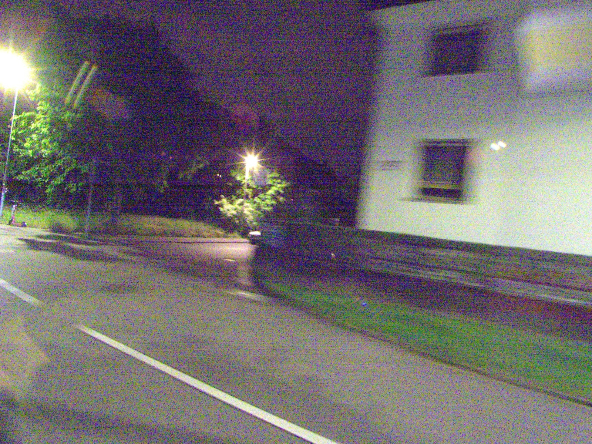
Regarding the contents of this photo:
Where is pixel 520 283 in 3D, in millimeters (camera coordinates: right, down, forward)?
(4100, 1085, 6577)

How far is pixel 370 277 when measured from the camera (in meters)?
7.68

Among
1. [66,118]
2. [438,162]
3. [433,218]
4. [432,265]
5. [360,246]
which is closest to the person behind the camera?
[432,265]

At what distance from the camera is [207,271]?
11134mm

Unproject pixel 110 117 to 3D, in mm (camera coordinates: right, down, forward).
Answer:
(-8488, -4596, 16968)

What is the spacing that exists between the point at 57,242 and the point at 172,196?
22.1 m

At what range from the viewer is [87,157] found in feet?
74.6

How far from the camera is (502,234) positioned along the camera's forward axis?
26.0ft

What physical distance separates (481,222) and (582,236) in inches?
73.7

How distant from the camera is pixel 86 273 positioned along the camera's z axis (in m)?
8.52

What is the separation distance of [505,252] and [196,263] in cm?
979

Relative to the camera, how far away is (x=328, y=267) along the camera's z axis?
8.18 meters

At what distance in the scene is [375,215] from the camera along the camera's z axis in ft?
30.5

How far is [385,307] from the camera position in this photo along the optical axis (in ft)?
23.7

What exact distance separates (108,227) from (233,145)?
17.0 m

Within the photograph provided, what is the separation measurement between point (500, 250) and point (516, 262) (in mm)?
328

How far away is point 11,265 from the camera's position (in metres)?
8.47

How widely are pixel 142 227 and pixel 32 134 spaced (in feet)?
24.5

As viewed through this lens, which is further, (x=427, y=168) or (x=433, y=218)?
(x=427, y=168)

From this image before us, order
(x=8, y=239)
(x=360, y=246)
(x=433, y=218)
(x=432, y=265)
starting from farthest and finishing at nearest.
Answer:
(x=8, y=239), (x=433, y=218), (x=360, y=246), (x=432, y=265)

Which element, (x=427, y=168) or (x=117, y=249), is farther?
(x=117, y=249)

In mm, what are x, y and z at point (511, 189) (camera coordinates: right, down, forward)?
(4709, -690, 7920)

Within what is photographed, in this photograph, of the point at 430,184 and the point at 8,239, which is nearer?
the point at 430,184
